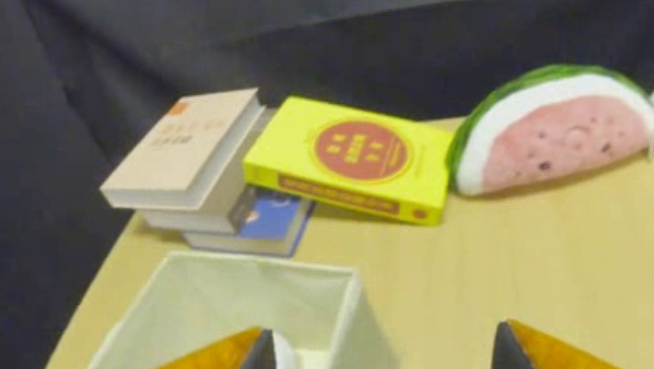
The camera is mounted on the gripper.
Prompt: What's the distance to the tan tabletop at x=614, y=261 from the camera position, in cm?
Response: 49 centimetres

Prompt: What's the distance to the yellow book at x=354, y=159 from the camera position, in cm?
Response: 62 centimetres

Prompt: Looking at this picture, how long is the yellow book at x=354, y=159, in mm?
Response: 261 millimetres

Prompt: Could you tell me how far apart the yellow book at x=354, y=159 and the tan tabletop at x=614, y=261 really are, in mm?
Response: 356 millimetres

